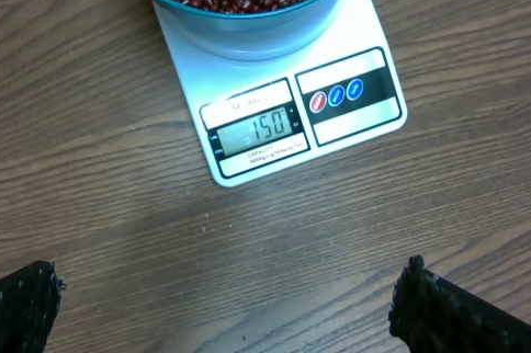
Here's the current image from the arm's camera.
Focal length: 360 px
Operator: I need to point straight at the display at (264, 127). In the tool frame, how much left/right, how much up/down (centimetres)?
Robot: 2.4 centimeters right, 2.3 centimeters down.
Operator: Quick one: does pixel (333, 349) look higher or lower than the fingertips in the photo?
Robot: Lower.
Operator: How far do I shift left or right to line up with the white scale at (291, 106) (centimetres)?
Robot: 4.3 centimeters right.
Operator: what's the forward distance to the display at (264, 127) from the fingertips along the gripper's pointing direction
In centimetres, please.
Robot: About 17.1 centimeters.
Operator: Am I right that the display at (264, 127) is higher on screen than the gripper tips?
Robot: Yes.
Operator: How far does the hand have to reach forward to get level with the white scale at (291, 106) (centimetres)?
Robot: About 17.8 centimeters.
